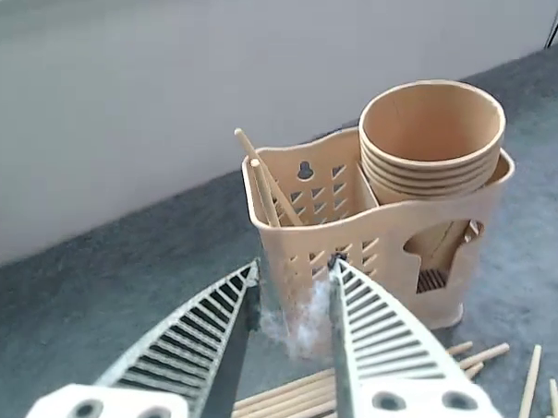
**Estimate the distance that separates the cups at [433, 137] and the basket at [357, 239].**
Approximately 3.6 in

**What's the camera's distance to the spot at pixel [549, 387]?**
Approximately 11.4 in

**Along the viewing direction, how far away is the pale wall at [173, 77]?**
Approximately 16.1 in

